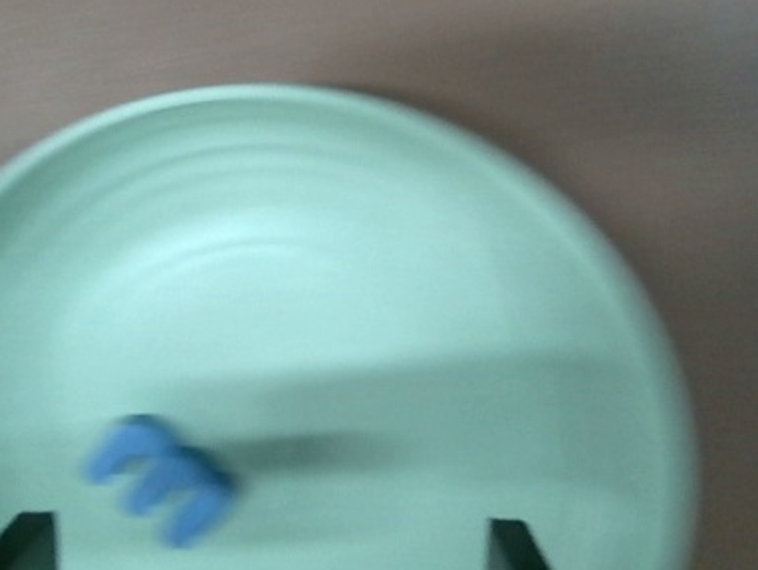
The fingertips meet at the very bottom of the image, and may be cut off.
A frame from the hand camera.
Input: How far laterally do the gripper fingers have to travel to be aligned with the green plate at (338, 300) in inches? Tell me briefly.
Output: Estimate: 0.6 inches to the right.
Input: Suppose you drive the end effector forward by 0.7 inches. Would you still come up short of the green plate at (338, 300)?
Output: Yes.
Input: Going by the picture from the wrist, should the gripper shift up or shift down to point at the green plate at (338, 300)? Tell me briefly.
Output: Up, in the camera frame.
